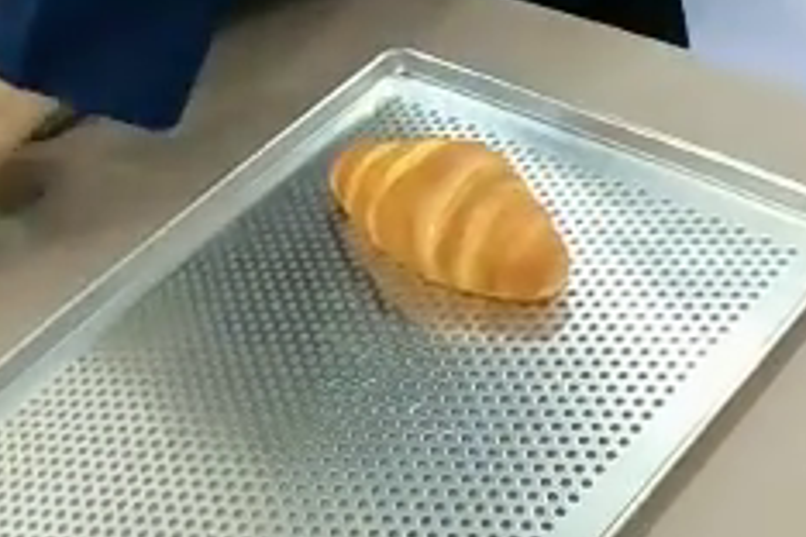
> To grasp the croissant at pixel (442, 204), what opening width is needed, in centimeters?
approximately 6.6 centimeters
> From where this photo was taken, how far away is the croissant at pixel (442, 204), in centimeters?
approximately 54.7 centimeters
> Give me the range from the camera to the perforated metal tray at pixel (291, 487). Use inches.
approximately 20.0 inches
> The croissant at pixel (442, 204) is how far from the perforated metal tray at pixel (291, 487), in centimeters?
approximately 14.0 centimeters
